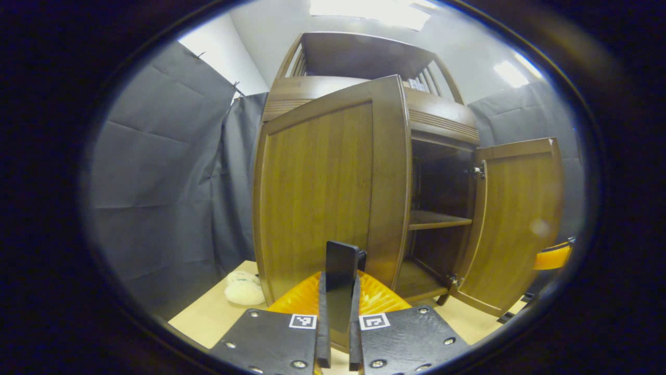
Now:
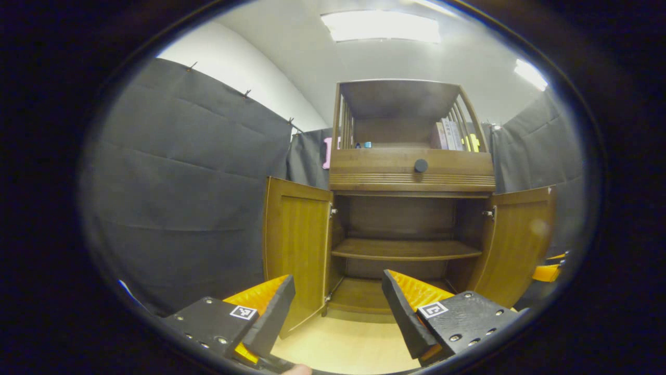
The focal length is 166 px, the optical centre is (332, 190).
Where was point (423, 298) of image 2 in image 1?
on the gripper
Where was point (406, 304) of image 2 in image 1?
on the gripper
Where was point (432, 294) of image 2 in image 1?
on the gripper
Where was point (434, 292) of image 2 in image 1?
on the gripper
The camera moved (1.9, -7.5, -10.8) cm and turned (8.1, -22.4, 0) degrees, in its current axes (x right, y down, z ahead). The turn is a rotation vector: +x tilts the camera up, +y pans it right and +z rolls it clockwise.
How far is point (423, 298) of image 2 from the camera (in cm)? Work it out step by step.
Match in image 1: it moves with the camera, so can't triangulate
Depth by eye ~ 8.1 cm
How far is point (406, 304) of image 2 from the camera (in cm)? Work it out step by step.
Match in image 1: it moves with the camera, so can't triangulate
Depth by eye ~ 8.0 cm
